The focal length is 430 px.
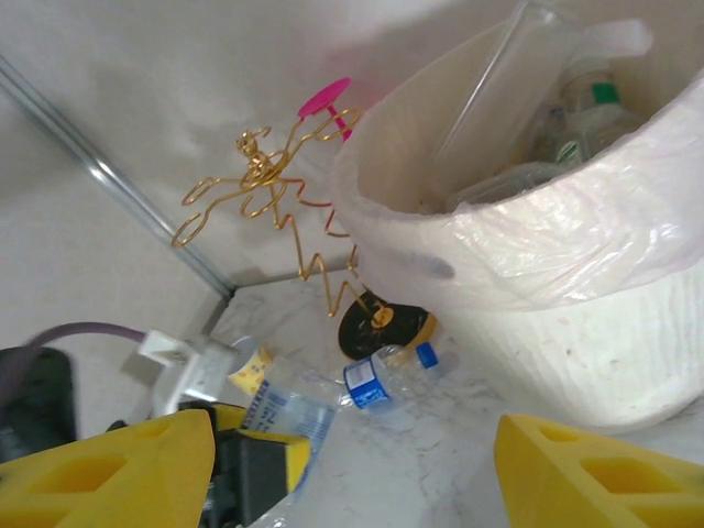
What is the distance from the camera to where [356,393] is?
20.48 inches

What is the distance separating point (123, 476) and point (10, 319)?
816 millimetres

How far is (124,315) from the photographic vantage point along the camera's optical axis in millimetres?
846

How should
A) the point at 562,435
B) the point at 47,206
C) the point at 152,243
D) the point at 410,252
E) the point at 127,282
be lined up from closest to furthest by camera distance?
1. the point at 562,435
2. the point at 410,252
3. the point at 47,206
4. the point at 127,282
5. the point at 152,243

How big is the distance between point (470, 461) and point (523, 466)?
1.321 ft

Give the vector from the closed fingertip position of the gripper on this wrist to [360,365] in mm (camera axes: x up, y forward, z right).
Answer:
(-85, 439, 10)

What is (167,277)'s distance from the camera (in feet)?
3.06

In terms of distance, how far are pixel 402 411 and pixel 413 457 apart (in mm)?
60

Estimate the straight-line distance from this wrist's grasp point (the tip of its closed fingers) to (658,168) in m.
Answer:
0.19

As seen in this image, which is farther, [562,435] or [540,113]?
[540,113]

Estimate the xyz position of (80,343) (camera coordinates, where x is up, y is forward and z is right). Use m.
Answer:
(-0.137, 0.774, -0.488)

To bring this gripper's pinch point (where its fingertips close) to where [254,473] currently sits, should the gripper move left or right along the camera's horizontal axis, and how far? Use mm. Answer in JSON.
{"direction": "left", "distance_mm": 66}

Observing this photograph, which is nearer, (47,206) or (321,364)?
(321,364)

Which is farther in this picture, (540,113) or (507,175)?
(540,113)

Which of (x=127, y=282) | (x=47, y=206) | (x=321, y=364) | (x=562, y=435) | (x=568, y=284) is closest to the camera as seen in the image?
(x=562, y=435)

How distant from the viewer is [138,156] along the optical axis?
2.593ft

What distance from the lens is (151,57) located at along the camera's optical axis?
608mm

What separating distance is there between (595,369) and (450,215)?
0.18m

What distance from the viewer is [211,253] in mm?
956

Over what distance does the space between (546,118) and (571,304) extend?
207 millimetres

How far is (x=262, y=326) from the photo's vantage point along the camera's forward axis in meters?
0.82

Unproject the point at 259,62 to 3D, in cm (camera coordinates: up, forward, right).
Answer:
(26.8, 56.1, -12.1)

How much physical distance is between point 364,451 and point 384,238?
1.110 feet

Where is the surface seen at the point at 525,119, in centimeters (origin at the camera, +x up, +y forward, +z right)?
(14.0, 40.7, 16.4)

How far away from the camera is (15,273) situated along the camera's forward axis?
0.71 metres

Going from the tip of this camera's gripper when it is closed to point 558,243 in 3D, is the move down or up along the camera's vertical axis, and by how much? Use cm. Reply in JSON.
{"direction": "up", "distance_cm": 4.8}

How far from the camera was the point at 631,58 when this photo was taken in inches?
13.49
